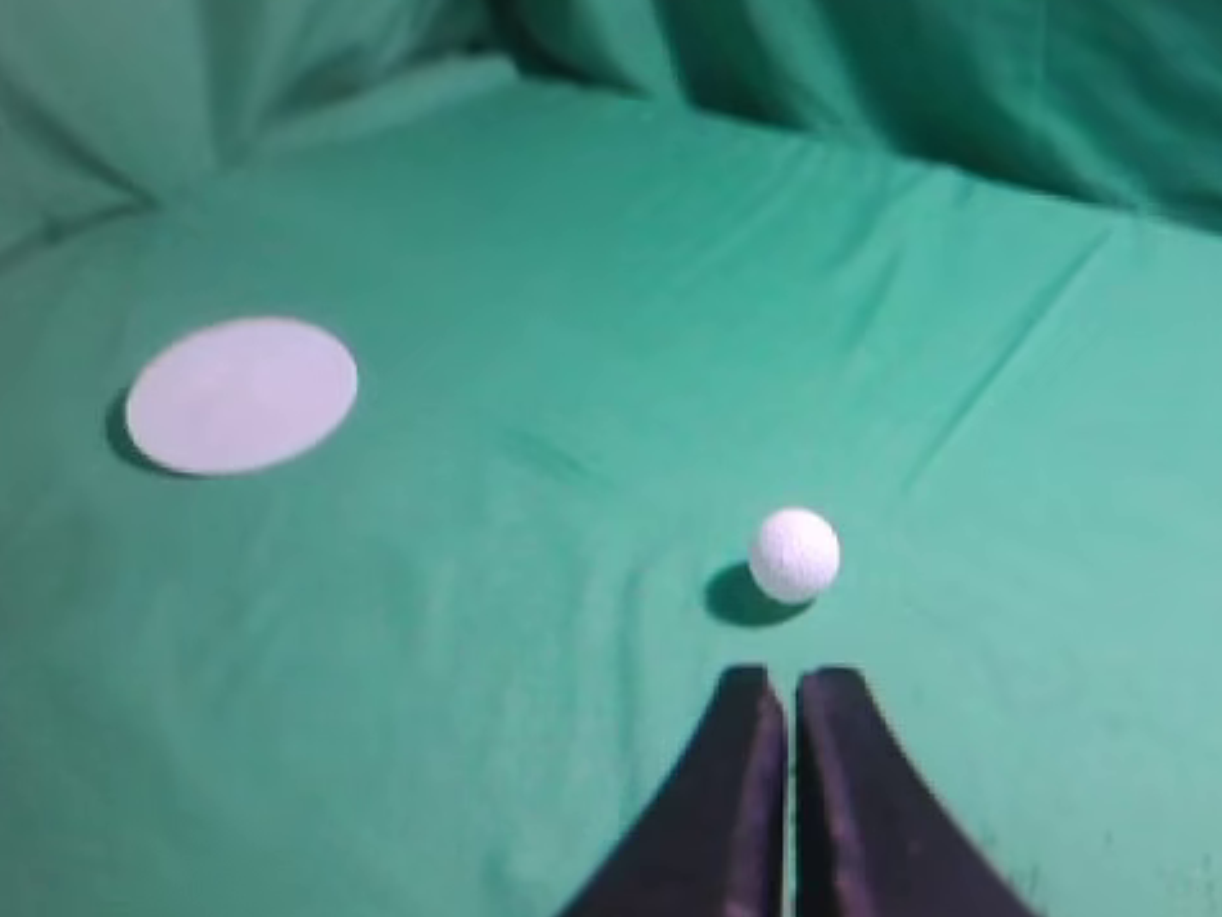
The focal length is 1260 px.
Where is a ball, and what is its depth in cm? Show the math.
Pixel: (791, 556)
Opposite edges: (794, 509), (794, 602)
Size in the image = 602 - 509 = 93 px
Actual size ≈ 4.0 cm
Distance from the camera = focal length · actual size / size in the image = 1260 · 4.0 / 93 = 54.2 cm
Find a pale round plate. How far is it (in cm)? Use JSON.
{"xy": [250, 391], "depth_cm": 70.7}
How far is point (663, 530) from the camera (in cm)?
60.7
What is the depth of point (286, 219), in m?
0.879
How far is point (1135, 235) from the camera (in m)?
0.780
